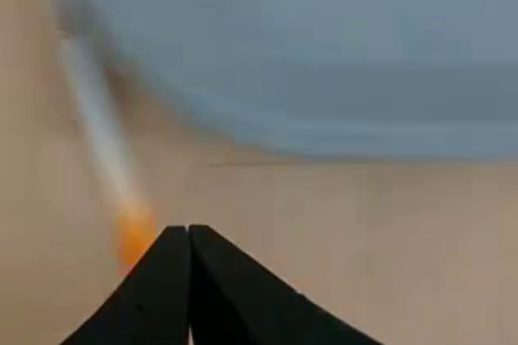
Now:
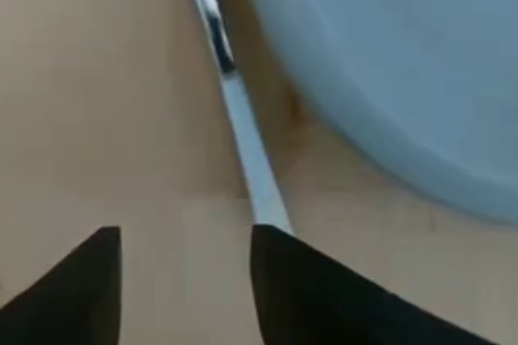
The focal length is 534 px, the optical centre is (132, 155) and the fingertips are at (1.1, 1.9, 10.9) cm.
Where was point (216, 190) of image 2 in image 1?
[65, 132]
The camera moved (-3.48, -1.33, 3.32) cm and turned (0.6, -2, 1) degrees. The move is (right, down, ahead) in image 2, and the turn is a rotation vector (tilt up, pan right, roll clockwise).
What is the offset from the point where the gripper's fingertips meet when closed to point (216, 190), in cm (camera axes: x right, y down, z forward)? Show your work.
Same point in image 1: (65, 132)
Lens distortion: small
With the camera's turn undone = (65, 132) rotated by (-0.6, 2, -1) degrees = (84, 139)
Disparity in x = 84 − 216 = -132 px
Pixels from centre = 84 − 132 = -48 px
Depth = (focal length × move right − pixels from centre × move ahead) ÷ disparity = (534 × (-3.48) − (-48) × 3.32) ÷ (-132) = (-1858.32 − (-159.36)) ÷ (-132) = -1698.96 ÷ (-132) = 12.9 cm
Right of the camera = (x − centre x) × depth ÷ focal length = (216 − 132) × 12.9 ÷ 534 = 2.0 cm
Down from the camera = (y − centre y) × depth ÷ focal length = (190 − 155) × 12.9 ÷ 534 = 0.8 cm
From the fingertips = (right, down, depth) − fingertips = (2.0, 0.8, 12.9) − (1.1, 1.9, 10.9) = (0.9, -1.1, 2.0) cm
Between the fingers? no
